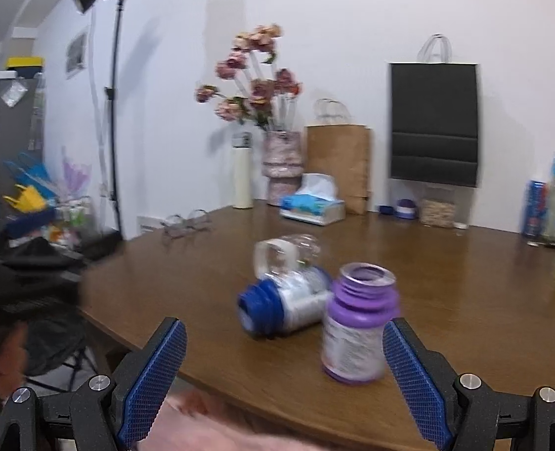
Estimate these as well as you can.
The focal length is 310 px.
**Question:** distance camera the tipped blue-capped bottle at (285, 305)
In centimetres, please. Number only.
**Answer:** 30.2

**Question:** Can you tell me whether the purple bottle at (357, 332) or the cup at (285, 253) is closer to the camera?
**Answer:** purple bottle

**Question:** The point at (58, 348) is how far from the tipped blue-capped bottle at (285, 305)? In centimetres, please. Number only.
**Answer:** 95.2

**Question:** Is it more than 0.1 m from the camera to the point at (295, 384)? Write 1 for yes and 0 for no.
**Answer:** 1

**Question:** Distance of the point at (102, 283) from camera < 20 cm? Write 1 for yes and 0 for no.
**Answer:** 0

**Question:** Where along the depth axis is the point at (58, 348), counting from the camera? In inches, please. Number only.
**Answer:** 30.4

